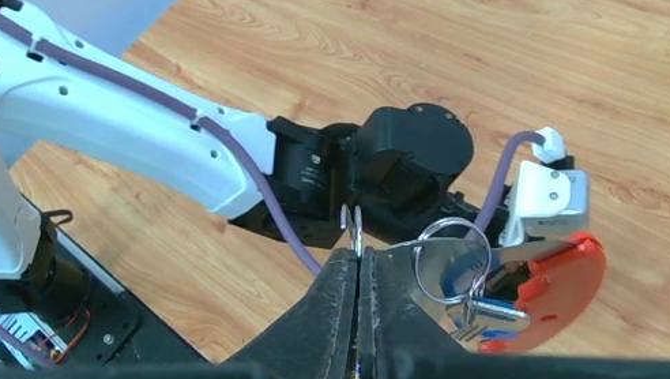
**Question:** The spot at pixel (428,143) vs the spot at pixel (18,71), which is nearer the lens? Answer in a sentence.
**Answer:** I'd say the spot at pixel (18,71).

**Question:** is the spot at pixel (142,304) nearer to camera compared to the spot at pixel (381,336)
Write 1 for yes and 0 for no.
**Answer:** 0

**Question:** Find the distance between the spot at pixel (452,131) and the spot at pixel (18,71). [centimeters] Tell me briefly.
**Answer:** roughly 25.3 centimetres

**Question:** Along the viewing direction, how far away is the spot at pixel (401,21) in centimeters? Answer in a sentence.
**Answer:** I'd say 73.9 centimetres.

